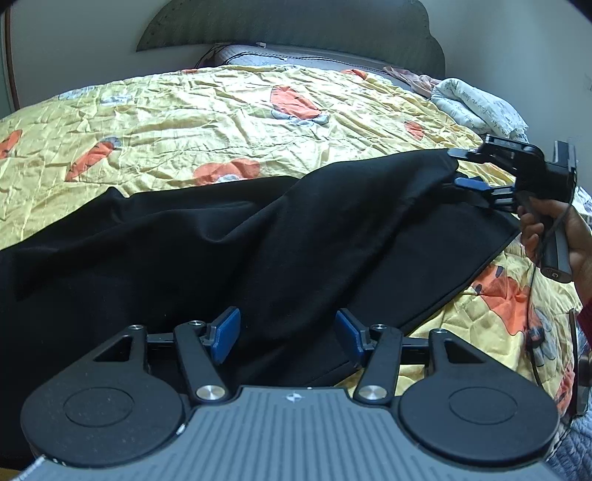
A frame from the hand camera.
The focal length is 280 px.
camera to the point at (80, 329) longer than camera to the point at (175, 26)?
Options: No | Yes
=> No
Report the depth value at the point at (441, 246).
Options: 18.2 inches | 10.5 inches | 31.5 inches | 54.5 inches
=> 10.5 inches
Which sits closer to the camera, the point at (377, 314) or the point at (402, 254), in this frame?
Options: the point at (377, 314) | the point at (402, 254)
=> the point at (377, 314)
